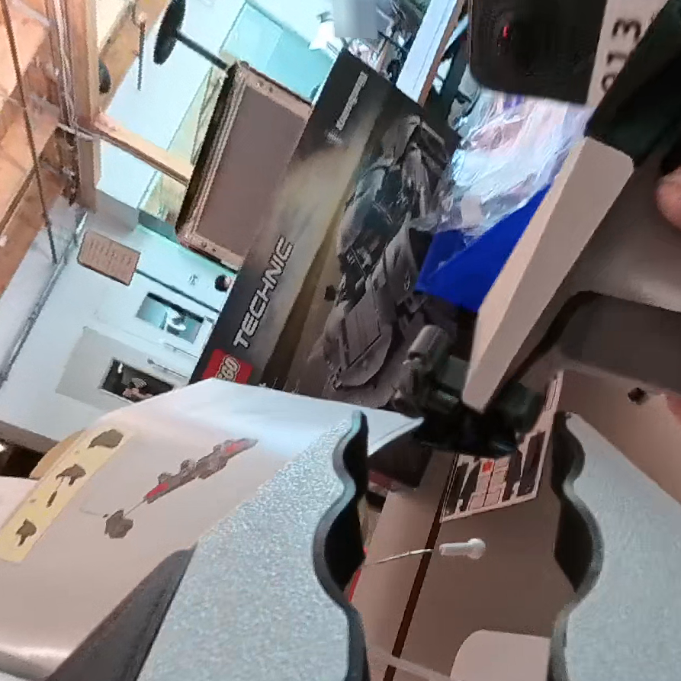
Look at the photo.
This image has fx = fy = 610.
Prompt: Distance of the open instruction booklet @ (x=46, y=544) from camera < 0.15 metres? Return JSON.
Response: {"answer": false}

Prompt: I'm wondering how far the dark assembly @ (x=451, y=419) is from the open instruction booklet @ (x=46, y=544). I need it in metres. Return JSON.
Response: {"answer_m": 0.299}

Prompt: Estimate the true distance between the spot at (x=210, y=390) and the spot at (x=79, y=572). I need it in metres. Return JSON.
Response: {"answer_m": 0.174}

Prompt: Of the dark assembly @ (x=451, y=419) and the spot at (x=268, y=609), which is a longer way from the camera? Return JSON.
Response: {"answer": "dark assembly @ (x=451, y=419)"}

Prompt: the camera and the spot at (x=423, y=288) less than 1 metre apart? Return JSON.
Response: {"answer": true}

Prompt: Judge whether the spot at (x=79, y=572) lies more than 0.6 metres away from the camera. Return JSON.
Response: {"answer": false}

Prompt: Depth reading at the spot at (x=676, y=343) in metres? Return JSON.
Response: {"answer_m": 0.154}

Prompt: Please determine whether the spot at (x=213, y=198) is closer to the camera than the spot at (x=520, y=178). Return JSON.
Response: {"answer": false}

